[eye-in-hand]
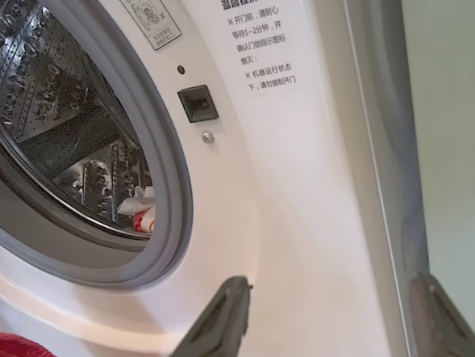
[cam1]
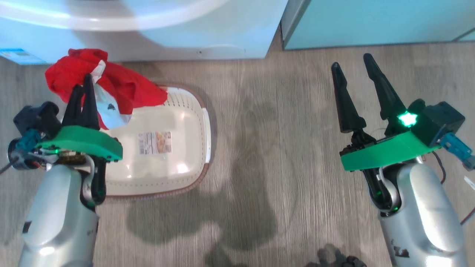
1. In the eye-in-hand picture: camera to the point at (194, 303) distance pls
around 410 mm
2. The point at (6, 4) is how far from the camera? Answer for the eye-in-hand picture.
around 604 mm
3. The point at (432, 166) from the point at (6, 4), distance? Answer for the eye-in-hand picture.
around 609 mm
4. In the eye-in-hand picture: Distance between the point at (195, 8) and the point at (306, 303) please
around 221 mm
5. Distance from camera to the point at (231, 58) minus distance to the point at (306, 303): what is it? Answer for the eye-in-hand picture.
around -77 mm
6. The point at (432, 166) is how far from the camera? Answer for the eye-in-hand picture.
around 208 mm
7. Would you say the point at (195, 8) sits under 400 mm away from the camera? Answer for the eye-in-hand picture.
yes
